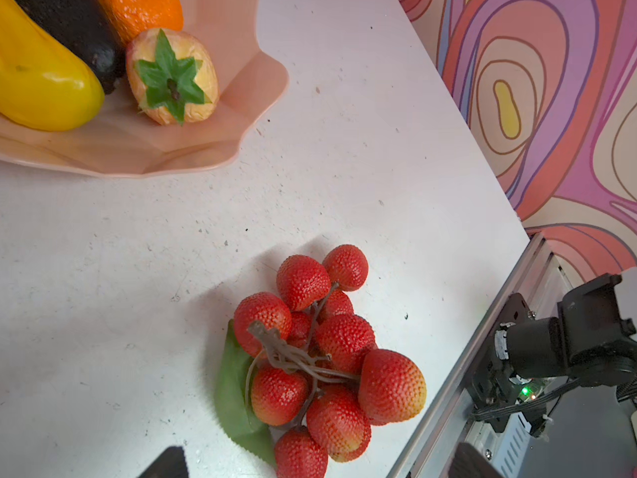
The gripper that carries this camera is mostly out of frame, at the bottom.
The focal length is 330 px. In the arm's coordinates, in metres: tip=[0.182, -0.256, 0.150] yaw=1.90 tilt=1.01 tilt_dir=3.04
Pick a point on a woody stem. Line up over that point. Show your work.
Woody stem: at (283, 354)
Going straight down, the gripper lands at: (182, 450)
Error right in the image: about 0.025 m
Error up in the image: about 0.044 m
Image right, in the arm's axes = (cos(yaw), sin(yaw)) = (cos(1.90), sin(1.90)) = (-0.323, 0.946)
Image up, in the arm's axes = (-sin(yaw), cos(yaw)) = (-0.946, -0.323)
Move = error right * image right + error up * image up = 0.025 * (-0.323, 0.946) + 0.044 * (-0.946, -0.323) = (-0.050, 0.009) m
New position = tip + move = (0.182, -0.256) + (-0.050, 0.009) = (0.132, -0.247) m
Distance to move = sqrt((-0.050)^2 + 0.009^2) = 0.051 m
Lined up to begin with (within 0.02 m)? 0.051 >= 0.02, so no
